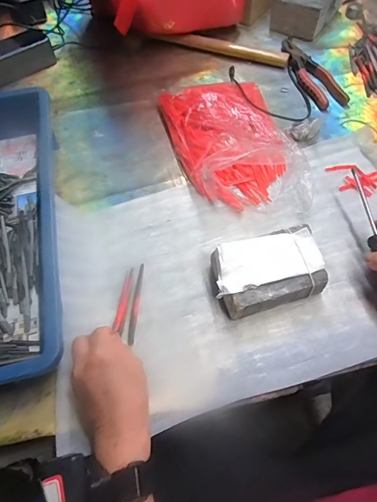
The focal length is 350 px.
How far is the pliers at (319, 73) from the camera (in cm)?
63.6
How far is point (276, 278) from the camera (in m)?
0.384
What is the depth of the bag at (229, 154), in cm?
52.1
